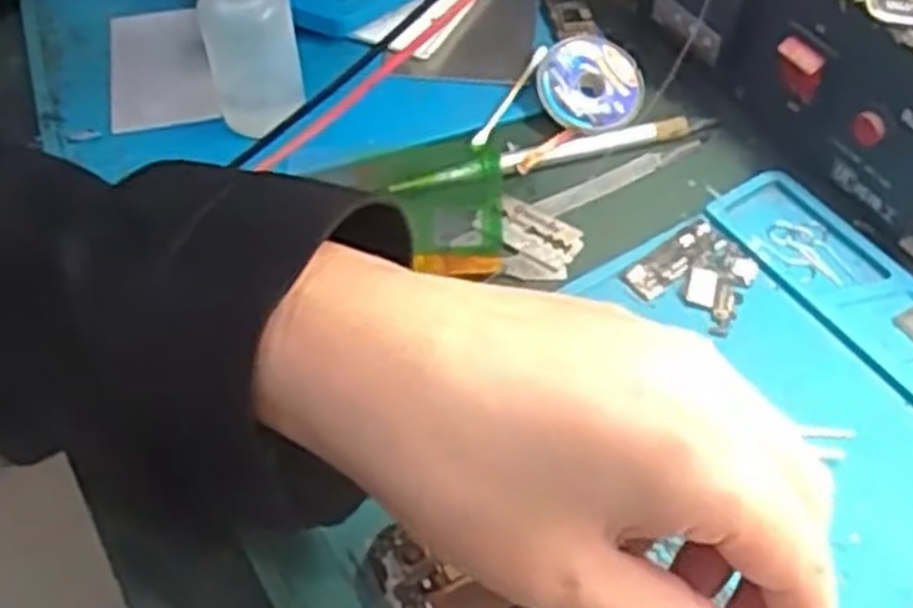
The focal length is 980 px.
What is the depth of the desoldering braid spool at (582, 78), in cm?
42.3
